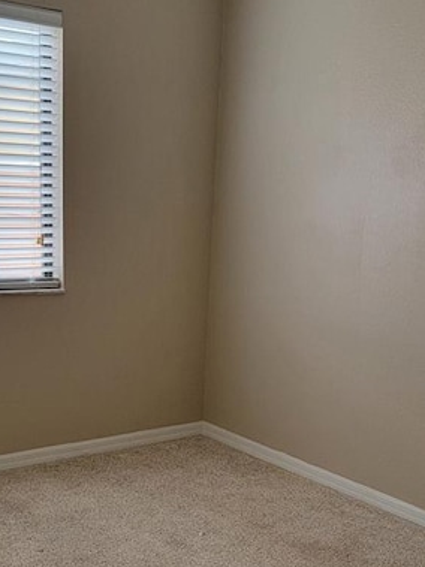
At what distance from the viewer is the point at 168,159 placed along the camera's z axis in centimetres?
403

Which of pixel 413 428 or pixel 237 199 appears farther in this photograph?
pixel 237 199

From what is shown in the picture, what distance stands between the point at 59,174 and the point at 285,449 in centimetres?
158

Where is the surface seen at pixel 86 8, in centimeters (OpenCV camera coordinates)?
(-52, -112, 369)

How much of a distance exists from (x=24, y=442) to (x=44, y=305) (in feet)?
2.01

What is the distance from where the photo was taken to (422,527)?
3189 millimetres

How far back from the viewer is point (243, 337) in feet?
13.4

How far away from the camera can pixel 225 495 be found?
345 centimetres

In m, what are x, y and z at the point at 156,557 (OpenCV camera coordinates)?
(-0.20, 0.95, 2.82)

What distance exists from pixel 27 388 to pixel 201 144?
142 cm

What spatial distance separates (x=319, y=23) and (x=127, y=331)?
1580 mm

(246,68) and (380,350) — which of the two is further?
(246,68)

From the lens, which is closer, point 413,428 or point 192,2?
point 413,428

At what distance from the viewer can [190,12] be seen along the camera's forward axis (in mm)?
4021

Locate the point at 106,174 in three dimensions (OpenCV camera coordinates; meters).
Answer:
(-0.46, -0.47, 3.82)

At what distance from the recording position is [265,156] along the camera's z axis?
12.9 ft

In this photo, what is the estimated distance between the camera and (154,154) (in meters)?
3.97

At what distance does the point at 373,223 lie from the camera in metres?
3.43

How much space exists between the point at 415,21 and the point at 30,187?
1.66m

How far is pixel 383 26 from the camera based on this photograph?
3368 millimetres

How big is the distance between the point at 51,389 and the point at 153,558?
3.86ft
